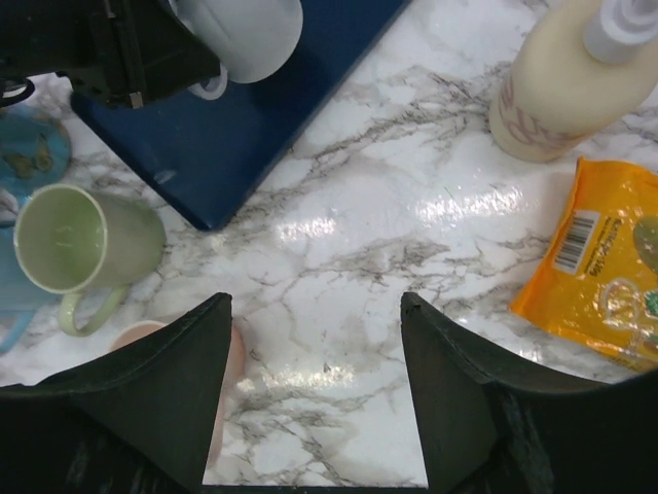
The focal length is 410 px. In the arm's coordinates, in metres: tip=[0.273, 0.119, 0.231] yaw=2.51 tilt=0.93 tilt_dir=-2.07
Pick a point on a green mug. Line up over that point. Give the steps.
Green mug: at (83, 241)
Where the gripper would land: (369, 282)
Gap right in the image: about -0.268 m
Gap up in the image: about 0.042 m
Image right, in the arm's axes = (cos(yaw), sin(yaw)) = (cos(2.51), sin(2.51)) = (-0.807, 0.590)
Image up, in the arm's axes = (-sin(yaw), cos(yaw)) = (-0.590, -0.807)
Move = gap right * image right + gap up * image up = -0.268 * (-0.807, 0.590) + 0.042 * (-0.590, -0.807) = (0.191, -0.192) m
Goal = tip + move = (0.273, 0.119) + (0.191, -0.192) = (0.464, -0.073) m
Length of the move = sqrt(0.191^2 + (-0.192)^2) = 0.271 m
Lined up before the move (within 0.02 m)? 0.271 >= 0.02, so no
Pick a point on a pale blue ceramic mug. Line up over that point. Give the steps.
Pale blue ceramic mug: at (22, 297)
Where the gripper would land: (369, 282)
Gap right in the image: about -0.300 m
Gap up in the image: about -0.009 m
Image right, in the arm's axes = (cos(yaw), sin(yaw)) = (cos(2.51), sin(2.51)) = (-0.807, 0.590)
Image up, in the arm's axes = (-sin(yaw), cos(yaw)) = (-0.590, -0.807)
Move = gap right * image right + gap up * image up = -0.300 * (-0.807, 0.590) + (-0.009) * (-0.590, -0.807) = (0.247, -0.170) m
Goal = tip + move = (0.273, 0.119) + (0.247, -0.170) = (0.520, -0.051) m
Length of the move = sqrt(0.247^2 + (-0.170)^2) = 0.300 m
Lined up before the move (within 0.02 m)? 0.300 >= 0.02, so no
